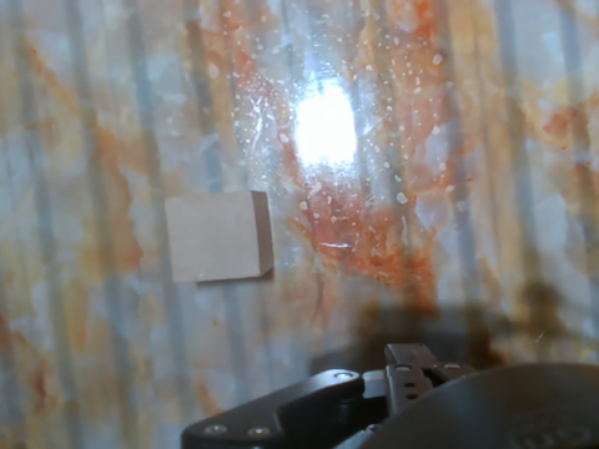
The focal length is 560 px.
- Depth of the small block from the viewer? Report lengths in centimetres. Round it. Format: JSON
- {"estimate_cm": 37}
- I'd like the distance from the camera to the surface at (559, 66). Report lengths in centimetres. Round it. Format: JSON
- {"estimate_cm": 41}
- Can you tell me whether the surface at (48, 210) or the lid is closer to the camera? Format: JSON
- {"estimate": null}
